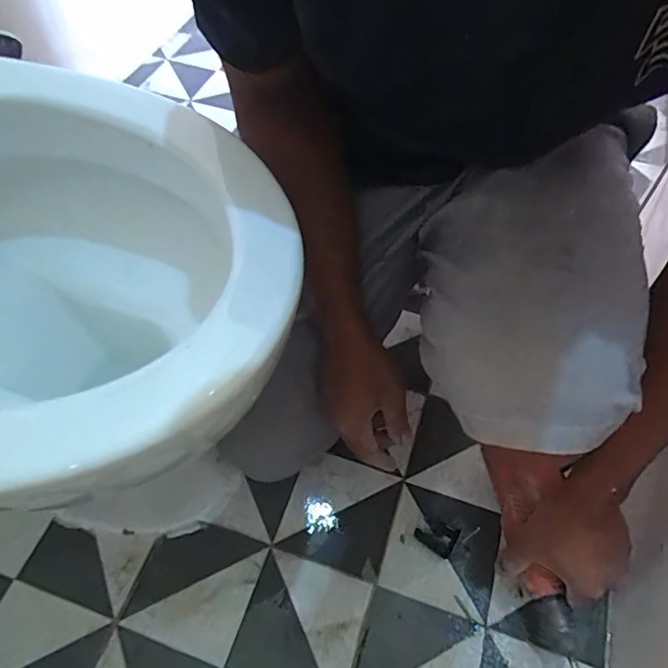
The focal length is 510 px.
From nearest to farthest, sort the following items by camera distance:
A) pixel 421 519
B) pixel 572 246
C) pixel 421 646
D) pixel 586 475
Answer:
pixel 572 246, pixel 586 475, pixel 421 646, pixel 421 519

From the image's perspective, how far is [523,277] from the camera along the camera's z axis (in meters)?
0.34

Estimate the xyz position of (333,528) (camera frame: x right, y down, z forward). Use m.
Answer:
(0.000, 0.229, 0.598)

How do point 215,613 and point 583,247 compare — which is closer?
point 583,247

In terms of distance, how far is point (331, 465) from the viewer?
633 millimetres

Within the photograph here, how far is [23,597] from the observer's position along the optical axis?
1.836 ft

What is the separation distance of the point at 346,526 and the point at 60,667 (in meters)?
0.32

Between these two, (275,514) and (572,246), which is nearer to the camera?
(572,246)

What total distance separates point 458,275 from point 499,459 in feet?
0.93

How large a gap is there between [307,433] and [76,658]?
32.6 cm

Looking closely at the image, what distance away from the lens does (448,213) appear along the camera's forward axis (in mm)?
448

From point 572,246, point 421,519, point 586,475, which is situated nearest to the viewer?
point 572,246

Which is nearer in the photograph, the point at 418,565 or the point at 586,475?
the point at 586,475

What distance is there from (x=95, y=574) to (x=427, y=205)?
56.9cm

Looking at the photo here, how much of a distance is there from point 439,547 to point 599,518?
19.5cm

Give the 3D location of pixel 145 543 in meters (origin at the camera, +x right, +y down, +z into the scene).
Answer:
(-0.218, 0.243, 0.587)

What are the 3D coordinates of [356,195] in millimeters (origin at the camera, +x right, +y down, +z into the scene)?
(22, -138, 503)

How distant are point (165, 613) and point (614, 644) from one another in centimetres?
47.9

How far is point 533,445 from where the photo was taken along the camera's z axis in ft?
0.97

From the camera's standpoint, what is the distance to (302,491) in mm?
620

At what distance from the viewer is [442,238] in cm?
43.9

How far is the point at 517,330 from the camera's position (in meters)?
0.32

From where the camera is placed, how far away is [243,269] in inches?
12.72
